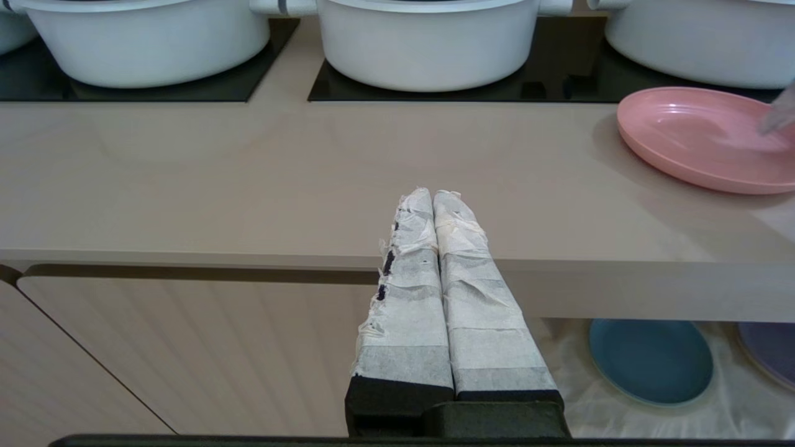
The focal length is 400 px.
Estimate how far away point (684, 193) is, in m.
0.372
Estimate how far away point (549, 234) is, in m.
0.332
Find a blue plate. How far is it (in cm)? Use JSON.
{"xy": [653, 356], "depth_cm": 66.9}
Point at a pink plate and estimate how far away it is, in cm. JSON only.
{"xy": [685, 126], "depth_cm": 45.4}
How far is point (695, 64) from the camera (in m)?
0.510
